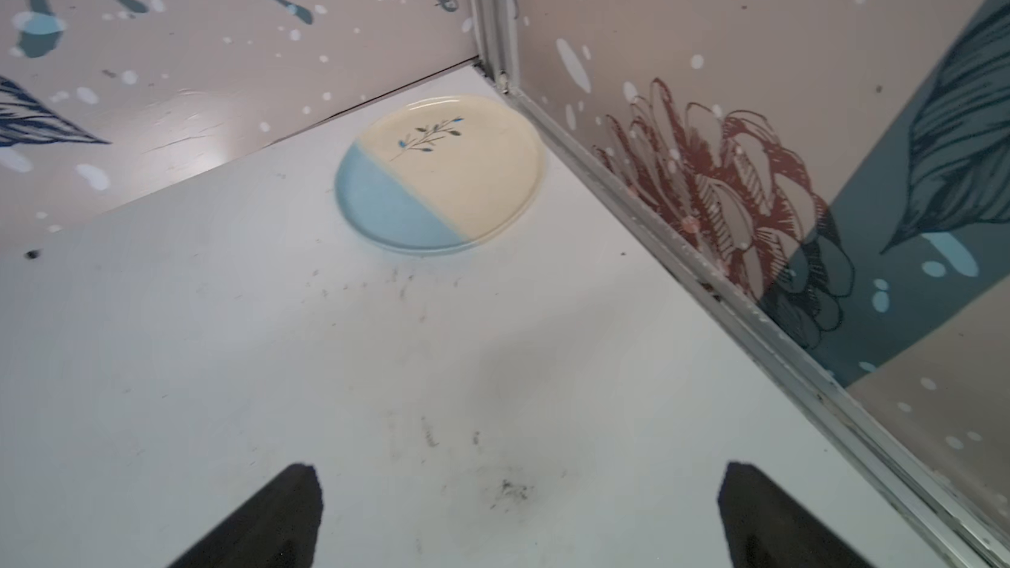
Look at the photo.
Input: Does the plate at [441, 174] measure less than 9 cm from side to side?
Output: No.
Input: How far does the plate at [441, 174] lie from the point of view of this shot? Use a full sentence.
Output: From the lens, the plate at [441, 174] is about 40.3 cm away.
